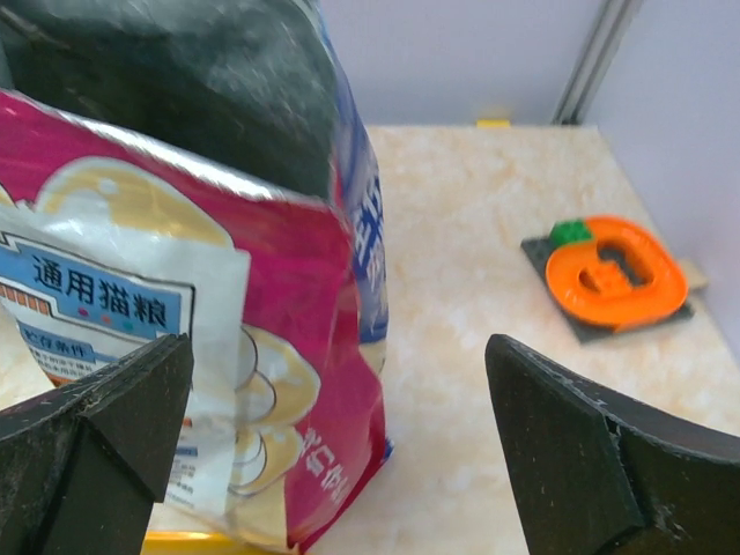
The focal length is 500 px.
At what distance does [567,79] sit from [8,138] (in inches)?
28.93

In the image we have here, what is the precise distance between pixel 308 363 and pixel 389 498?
245 mm

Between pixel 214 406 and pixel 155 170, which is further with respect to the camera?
pixel 214 406

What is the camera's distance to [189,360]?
0.487ft

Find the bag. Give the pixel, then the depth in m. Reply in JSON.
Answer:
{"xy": [147, 267], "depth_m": 0.150}

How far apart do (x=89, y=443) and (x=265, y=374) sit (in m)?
0.09

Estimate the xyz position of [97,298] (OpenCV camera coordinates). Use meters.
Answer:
(-0.091, 0.007, 0.163)

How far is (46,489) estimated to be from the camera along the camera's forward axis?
77 millimetres

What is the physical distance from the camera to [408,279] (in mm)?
514

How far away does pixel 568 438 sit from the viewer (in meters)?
0.10

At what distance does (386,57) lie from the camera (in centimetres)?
66.2

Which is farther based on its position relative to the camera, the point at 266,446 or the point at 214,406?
the point at 266,446

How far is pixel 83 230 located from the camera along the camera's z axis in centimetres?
14.7

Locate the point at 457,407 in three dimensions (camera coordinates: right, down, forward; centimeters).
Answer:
(7.4, 11.2, 43.2)

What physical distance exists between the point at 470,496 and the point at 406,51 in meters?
0.54

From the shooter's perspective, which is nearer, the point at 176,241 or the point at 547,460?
the point at 547,460

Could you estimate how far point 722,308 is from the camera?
0.50 meters

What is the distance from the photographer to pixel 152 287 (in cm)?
15.4
